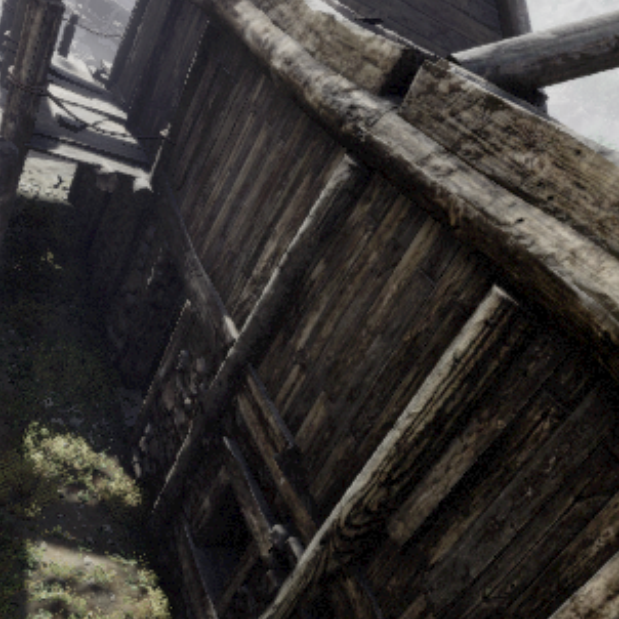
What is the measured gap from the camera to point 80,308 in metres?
11.0

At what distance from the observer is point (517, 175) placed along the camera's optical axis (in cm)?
436

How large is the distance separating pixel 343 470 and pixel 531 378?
1719mm

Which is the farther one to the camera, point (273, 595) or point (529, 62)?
point (529, 62)

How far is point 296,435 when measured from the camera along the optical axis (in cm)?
555

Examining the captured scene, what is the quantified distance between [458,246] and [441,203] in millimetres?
348

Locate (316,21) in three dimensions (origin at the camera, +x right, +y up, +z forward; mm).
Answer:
(27, 2753, 7265)

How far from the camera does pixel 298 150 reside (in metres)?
6.93

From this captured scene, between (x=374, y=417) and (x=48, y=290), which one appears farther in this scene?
(x=48, y=290)

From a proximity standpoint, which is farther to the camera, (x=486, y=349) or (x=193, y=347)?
(x=193, y=347)

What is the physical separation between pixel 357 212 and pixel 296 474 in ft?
7.33

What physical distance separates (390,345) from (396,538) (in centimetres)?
141

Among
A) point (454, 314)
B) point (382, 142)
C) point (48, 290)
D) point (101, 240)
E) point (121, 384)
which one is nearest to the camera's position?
point (454, 314)

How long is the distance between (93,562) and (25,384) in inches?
125

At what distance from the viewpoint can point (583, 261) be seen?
3.72 metres

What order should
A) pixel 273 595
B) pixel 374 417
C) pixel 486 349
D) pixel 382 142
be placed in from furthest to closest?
pixel 382 142 > pixel 273 595 > pixel 374 417 > pixel 486 349

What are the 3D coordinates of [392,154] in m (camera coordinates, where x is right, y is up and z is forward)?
(0.60, 1.11, 5.40)

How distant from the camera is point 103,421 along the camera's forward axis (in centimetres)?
876

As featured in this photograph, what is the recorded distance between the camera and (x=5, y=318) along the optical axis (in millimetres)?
9807

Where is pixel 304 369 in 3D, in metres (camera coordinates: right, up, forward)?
(-0.05, -0.54, 5.69)

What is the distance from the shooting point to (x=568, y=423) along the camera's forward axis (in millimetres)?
3502

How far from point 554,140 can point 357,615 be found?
3200 mm

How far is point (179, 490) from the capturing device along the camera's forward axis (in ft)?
22.6
